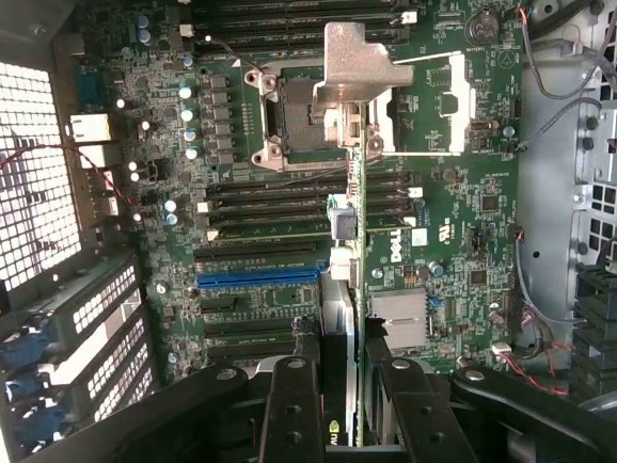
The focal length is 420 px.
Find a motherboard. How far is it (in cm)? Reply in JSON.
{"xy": [203, 74], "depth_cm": 28.7}
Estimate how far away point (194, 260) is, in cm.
30.8
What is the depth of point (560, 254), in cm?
34.1
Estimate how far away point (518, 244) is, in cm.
29.0
